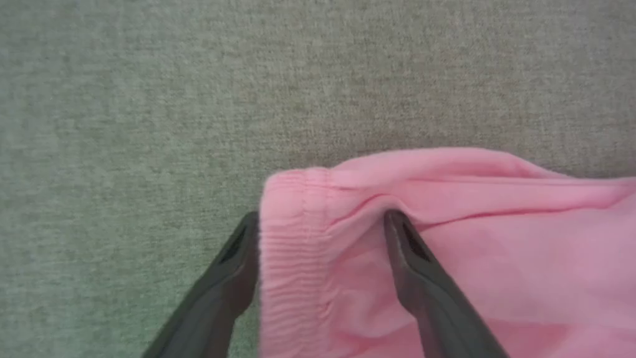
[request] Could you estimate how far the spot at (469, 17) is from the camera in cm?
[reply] About 12 cm
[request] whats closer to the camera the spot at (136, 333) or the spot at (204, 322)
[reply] The spot at (204, 322)
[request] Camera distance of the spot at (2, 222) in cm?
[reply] About 10 cm
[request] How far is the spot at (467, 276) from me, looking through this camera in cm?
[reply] About 10 cm
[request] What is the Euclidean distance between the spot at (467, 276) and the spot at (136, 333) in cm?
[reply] About 11 cm
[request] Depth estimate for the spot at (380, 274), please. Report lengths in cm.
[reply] About 10 cm
